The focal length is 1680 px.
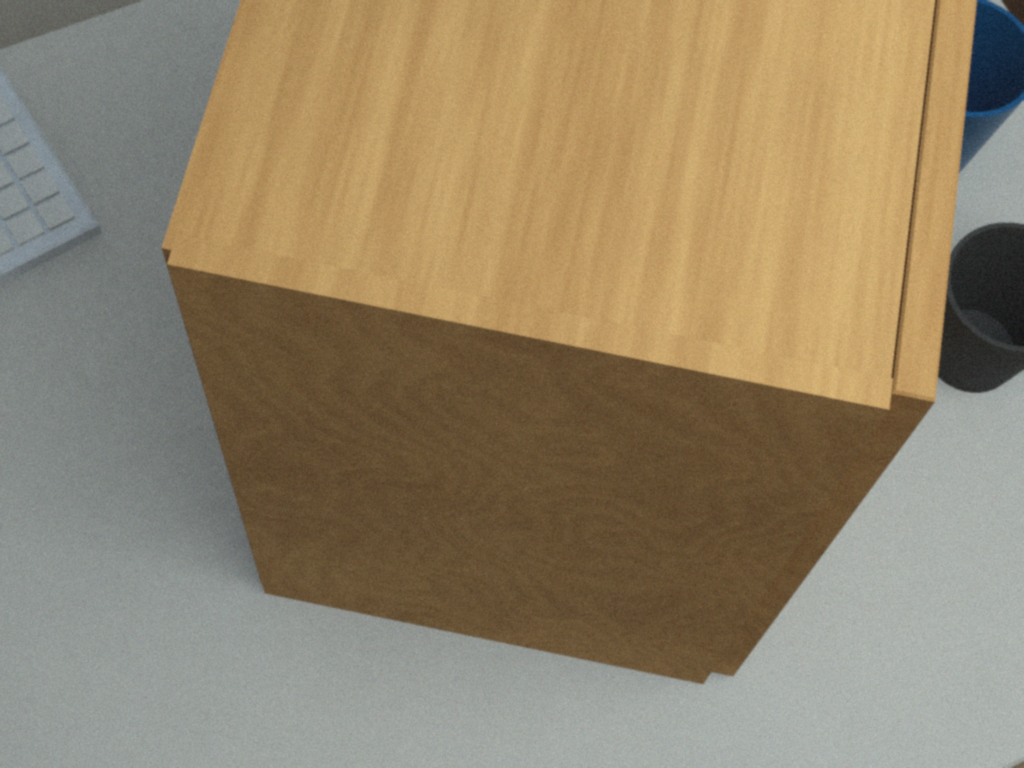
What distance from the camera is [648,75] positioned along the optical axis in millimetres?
580

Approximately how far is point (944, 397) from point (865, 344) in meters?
0.431

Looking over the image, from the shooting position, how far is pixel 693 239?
0.555 metres

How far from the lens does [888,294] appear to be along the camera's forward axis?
1.808 ft

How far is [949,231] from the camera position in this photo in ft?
1.843

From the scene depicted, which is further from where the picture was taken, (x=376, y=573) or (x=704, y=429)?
(x=376, y=573)

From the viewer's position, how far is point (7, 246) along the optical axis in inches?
37.08

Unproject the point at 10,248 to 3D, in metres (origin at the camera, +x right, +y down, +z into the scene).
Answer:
(-0.281, -0.076, 0.942)

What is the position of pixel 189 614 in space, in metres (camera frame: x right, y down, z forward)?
(-0.169, 0.121, 0.882)

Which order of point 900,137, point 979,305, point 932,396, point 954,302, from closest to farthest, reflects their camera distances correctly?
point 932,396
point 900,137
point 954,302
point 979,305

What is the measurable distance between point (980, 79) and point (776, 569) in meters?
0.411

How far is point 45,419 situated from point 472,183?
443 millimetres

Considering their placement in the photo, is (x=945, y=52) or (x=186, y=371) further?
(x=186, y=371)

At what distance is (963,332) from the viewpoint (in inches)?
34.99

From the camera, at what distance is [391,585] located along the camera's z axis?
2.714 feet

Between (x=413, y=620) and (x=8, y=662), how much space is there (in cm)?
20.9

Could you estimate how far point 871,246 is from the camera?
558 mm
